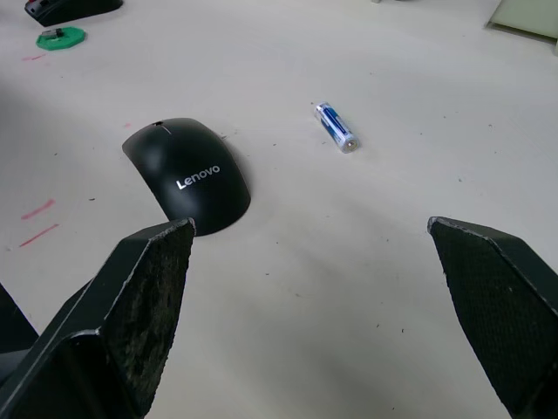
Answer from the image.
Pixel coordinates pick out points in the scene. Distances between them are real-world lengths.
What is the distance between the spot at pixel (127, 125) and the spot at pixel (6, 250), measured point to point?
About 119 mm apart.

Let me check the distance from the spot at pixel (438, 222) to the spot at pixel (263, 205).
About 126 mm apart.

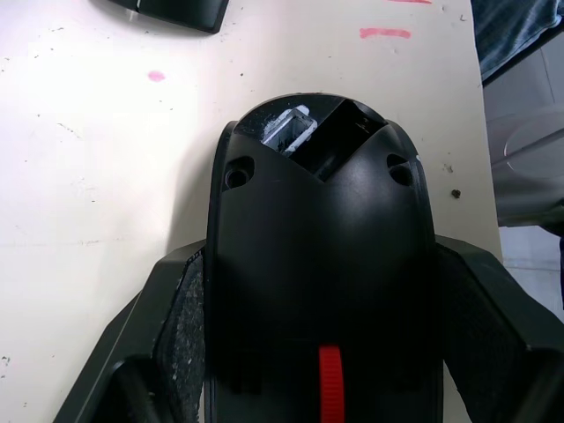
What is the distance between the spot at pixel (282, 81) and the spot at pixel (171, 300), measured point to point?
About 90 mm apart.

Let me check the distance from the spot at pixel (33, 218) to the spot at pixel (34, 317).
About 28 mm apart.

